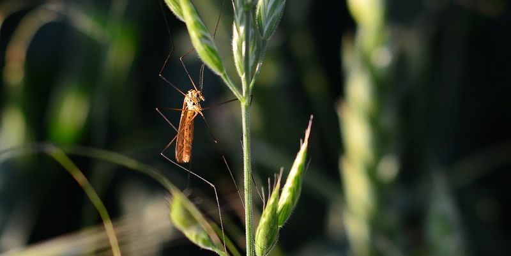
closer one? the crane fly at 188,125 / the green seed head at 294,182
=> Going with the green seed head.
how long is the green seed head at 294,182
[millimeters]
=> I'd guess 20 millimeters.
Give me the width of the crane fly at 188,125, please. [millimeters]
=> My estimate is 3 millimeters.
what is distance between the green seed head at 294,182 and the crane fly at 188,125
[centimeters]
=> ~5.2 centimeters
